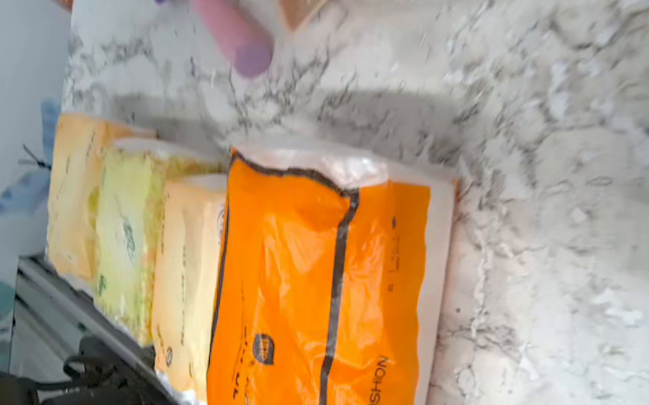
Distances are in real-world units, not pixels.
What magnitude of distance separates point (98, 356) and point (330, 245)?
1.081ft

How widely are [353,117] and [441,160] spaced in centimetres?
6.2

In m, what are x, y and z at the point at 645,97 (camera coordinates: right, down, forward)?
(0.123, -0.037, 0.188)

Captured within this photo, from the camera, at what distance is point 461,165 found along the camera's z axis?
23.8 centimetres

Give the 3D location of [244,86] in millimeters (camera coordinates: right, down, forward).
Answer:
(-54, -74, 351)

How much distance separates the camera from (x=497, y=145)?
226mm

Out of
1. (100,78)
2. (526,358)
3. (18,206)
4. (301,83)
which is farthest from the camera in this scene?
(18,206)

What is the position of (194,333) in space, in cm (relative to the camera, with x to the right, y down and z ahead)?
(-7.6, 7.3, 29.9)

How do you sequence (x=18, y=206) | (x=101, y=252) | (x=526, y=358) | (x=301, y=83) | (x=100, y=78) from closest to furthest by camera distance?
(x=526, y=358), (x=301, y=83), (x=101, y=252), (x=100, y=78), (x=18, y=206)

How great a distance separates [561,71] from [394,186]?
8.5 centimetres

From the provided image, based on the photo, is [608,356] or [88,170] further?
[88,170]

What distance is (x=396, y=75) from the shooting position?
26.5cm

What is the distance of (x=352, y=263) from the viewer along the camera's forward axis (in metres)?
0.20

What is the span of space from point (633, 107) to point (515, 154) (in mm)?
48

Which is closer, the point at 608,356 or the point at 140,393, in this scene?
the point at 608,356

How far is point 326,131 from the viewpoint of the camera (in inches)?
11.69

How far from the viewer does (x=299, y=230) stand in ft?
0.67

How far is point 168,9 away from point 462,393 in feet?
1.18

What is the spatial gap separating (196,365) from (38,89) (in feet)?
1.48

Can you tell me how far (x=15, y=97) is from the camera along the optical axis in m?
0.59

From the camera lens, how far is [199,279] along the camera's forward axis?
290mm

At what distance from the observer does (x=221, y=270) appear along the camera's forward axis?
0.806 feet

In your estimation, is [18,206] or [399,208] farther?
[18,206]
